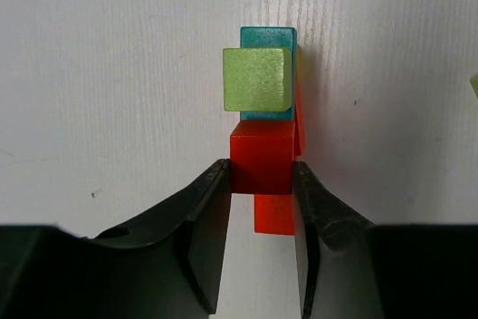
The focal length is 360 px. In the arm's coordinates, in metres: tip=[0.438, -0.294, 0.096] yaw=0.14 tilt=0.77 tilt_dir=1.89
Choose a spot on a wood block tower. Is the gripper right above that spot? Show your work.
Wood block tower: at (267, 103)
Going straight down, the gripper lands at: (261, 169)
Error right in the picture: about 0.003 m
Error up in the picture: about 0.028 m
Picture right, in the arm's axes = (cos(yaw), sin(yaw)) = (cos(0.14), sin(0.14)) = (0.990, 0.140)
Picture up, in the arm's axes = (-sin(yaw), cos(yaw)) = (-0.140, 0.990)
Move = error right * picture right + error up * picture up = 0.003 * (0.990, 0.140) + 0.028 * (-0.140, 0.990) = (-0.001, 0.028) m
New position = tip + move = (0.438, -0.294) + (-0.001, 0.028) = (0.437, -0.266) m
Length of the move = sqrt((-0.001)^2 + 0.028^2) = 0.028 m
Lined up (within 0.02 m)? 0.028 >= 0.02, so no
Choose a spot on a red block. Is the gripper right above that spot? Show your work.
Red block: at (262, 155)
Going straight down, the gripper lands at: (261, 169)
Error right in the picture: about 0.002 m
Error up in the picture: about 0.007 m
Picture right, in the arm's axes = (cos(yaw), sin(yaw)) = (cos(0.14), sin(0.14)) = (0.990, 0.140)
Picture up, in the arm's axes = (-sin(yaw), cos(yaw)) = (-0.140, 0.990)
Move = error right * picture right + error up * picture up = 0.002 * (0.990, 0.140) + 0.007 * (-0.140, 0.990) = (0.001, 0.007) m
New position = tip + move = (0.438, -0.294) + (0.001, 0.007) = (0.439, -0.287) m
Length of the move = sqrt(0.001^2 + 0.007^2) = 0.007 m
Lined up (within 0.02 m)? 0.007 < 0.02, so yes
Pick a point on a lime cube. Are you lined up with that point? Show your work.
Lime cube: at (256, 79)
Going straight down, the gripper lands at: (261, 169)
Error right in the picture: about -0.001 m
Error up in the picture: about 0.037 m
Picture right, in the arm's axes = (cos(yaw), sin(yaw)) = (cos(0.14), sin(0.14)) = (0.990, 0.140)
Picture up, in the arm's axes = (-sin(yaw), cos(yaw)) = (-0.140, 0.990)
Move = error right * picture right + error up * picture up = -0.001 * (0.990, 0.140) + 0.037 * (-0.140, 0.990) = (-0.006, 0.036) m
New position = tip + move = (0.438, -0.294) + (-0.006, 0.036) = (0.432, -0.258) m
Length of the move = sqrt((-0.006)^2 + 0.036^2) = 0.036 m
Lined up (within 0.02 m)? 0.036 >= 0.02, so no
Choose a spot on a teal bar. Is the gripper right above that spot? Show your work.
Teal bar: at (267, 38)
Going straight down, the gripper lands at: (261, 169)
Error right in the picture: about -0.001 m
Error up in the picture: about 0.057 m
Picture right, in the arm's axes = (cos(yaw), sin(yaw)) = (cos(0.14), sin(0.14)) = (0.990, 0.140)
Picture up, in the arm's axes = (-sin(yaw), cos(yaw)) = (-0.140, 0.990)
Move = error right * picture right + error up * picture up = -0.001 * (0.990, 0.140) + 0.057 * (-0.140, 0.990) = (-0.009, 0.056) m
New position = tip + move = (0.438, -0.294) + (-0.009, 0.056) = (0.429, -0.238) m
Length of the move = sqrt((-0.009)^2 + 0.056^2) = 0.057 m
Lined up (within 0.02 m)? 0.057 >= 0.02, so no
